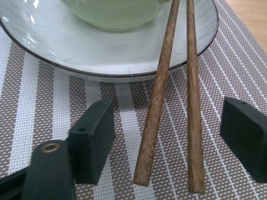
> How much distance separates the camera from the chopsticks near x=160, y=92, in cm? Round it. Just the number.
8
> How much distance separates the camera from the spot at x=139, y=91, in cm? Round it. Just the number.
14
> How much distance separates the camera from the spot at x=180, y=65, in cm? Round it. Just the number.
11
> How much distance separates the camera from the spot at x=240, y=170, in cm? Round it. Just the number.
11
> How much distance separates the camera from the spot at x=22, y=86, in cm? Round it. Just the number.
14
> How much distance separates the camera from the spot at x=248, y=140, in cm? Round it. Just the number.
7
